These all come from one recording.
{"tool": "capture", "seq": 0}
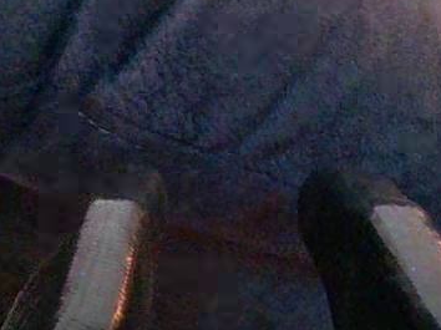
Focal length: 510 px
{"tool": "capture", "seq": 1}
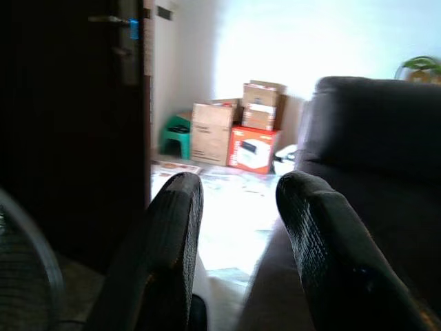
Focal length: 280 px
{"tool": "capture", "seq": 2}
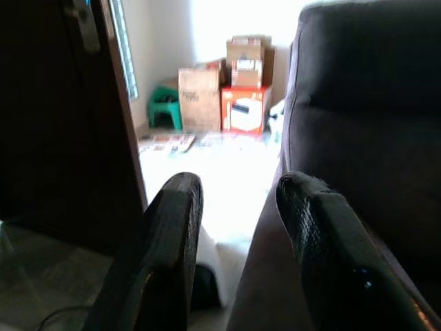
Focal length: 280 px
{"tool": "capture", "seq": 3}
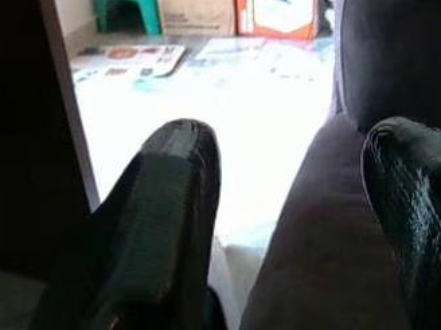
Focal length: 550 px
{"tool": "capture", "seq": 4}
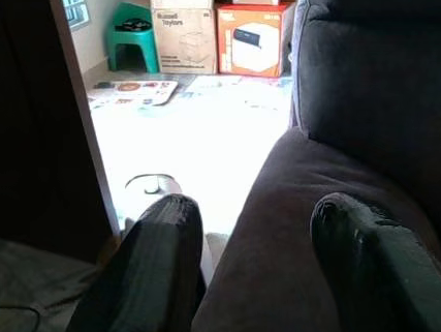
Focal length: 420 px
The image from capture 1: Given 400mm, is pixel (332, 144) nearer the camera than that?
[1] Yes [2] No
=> 2
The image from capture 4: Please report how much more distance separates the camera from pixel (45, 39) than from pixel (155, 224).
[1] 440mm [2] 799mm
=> 2
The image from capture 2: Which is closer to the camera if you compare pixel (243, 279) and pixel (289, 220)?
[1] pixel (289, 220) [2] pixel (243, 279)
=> 1
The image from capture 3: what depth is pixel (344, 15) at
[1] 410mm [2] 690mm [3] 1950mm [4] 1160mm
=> 2
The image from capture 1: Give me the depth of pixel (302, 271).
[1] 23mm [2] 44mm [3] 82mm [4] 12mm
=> 3
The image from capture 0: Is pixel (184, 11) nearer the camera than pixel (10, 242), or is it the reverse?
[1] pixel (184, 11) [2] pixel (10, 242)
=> 1
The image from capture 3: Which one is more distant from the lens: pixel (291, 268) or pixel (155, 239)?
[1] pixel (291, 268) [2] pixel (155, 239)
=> 1
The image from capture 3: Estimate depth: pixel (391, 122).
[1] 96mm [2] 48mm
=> 1
